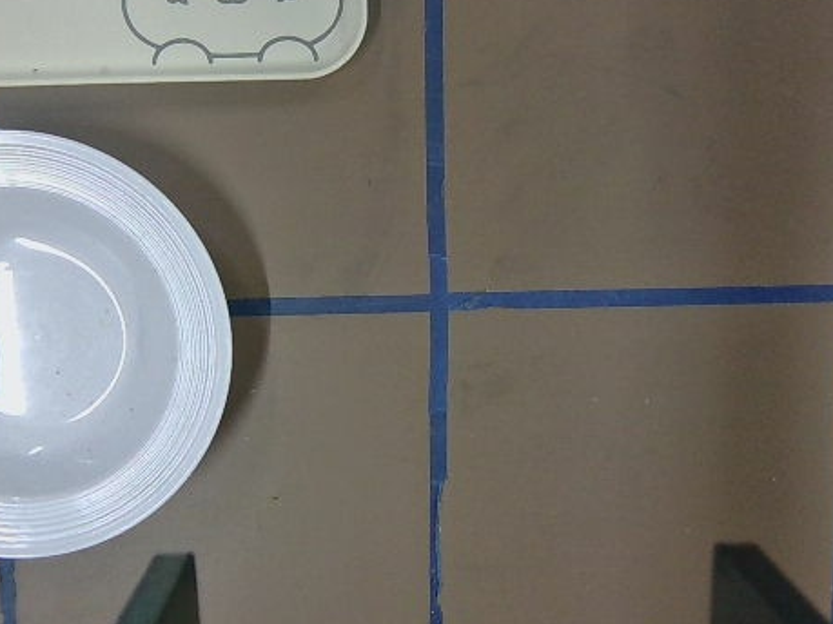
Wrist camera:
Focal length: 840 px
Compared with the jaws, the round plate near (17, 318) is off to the left.
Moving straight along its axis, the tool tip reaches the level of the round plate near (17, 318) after 0.295 meters.
